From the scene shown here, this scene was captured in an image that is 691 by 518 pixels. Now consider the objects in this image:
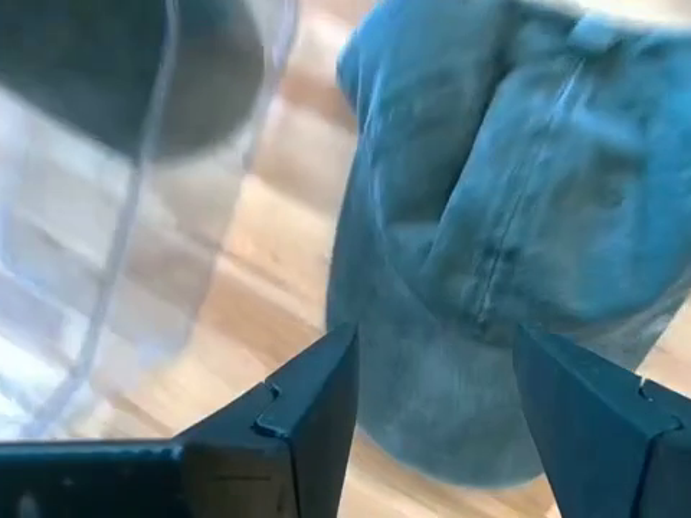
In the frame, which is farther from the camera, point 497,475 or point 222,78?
point 222,78

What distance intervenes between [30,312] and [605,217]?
0.345 metres

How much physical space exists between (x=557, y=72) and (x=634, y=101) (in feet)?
0.098

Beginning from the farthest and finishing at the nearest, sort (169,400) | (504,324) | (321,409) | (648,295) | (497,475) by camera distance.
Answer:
(169,400) > (497,475) > (504,324) > (648,295) > (321,409)

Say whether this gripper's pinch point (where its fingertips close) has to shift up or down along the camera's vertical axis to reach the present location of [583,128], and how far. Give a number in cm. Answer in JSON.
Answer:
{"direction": "up", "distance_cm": 6.6}

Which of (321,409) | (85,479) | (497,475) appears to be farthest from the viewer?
(497,475)

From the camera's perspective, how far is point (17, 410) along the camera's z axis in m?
0.347

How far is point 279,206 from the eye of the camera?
0.844 ft

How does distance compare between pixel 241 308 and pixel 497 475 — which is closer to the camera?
pixel 497 475

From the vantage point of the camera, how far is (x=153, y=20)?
259mm

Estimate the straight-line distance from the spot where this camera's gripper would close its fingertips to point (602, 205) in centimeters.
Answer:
9.6

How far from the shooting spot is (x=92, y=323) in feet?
1.022

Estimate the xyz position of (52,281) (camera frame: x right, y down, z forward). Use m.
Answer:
(-0.184, 0.014, 0.315)

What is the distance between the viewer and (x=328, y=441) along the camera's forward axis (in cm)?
7.6

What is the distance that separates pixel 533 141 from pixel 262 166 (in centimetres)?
14.6

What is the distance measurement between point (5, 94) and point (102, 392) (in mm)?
191

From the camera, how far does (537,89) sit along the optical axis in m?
0.167

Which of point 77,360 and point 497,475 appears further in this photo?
point 77,360

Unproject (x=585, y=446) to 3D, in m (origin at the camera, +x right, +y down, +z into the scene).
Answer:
(0.038, 0.030, 0.070)

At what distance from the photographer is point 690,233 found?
14.7 centimetres

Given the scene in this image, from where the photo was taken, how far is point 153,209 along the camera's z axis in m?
0.282

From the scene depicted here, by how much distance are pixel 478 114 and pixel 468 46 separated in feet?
0.083

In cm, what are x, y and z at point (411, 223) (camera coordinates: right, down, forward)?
(2.7, -1.4, 18.6)

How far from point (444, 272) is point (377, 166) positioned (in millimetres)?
50

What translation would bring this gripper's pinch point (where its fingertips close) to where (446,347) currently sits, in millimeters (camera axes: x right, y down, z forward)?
(22, 20, 94)

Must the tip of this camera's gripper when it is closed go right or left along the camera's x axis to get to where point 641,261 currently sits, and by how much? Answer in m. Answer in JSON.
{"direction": "right", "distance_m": 0.083}

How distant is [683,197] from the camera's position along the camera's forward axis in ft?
0.483
